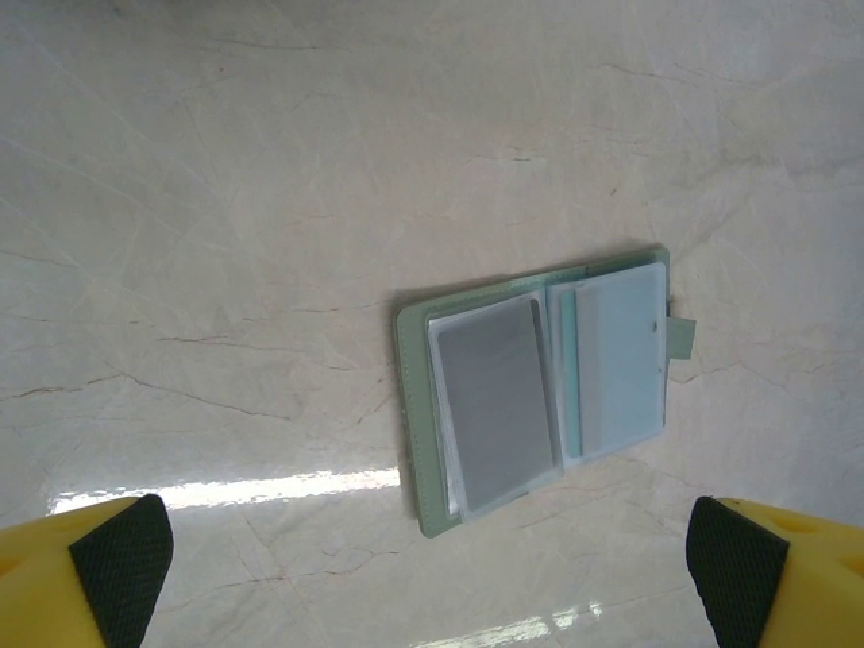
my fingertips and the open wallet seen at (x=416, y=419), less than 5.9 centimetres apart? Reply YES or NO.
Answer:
NO.
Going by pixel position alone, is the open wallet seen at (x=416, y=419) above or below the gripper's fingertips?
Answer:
Above.
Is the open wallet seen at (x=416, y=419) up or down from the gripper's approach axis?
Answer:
Down.
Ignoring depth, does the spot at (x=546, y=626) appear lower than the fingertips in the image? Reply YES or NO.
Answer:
YES.
